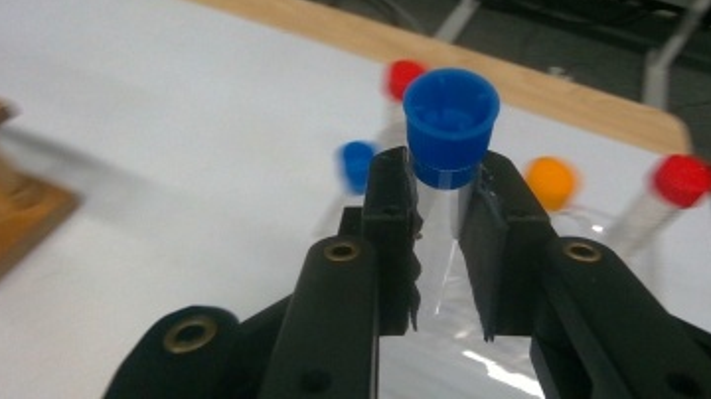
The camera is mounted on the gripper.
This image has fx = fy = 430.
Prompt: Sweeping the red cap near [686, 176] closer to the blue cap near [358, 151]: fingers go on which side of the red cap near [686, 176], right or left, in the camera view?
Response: right

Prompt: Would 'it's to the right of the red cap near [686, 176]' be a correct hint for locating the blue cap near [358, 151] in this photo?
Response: no

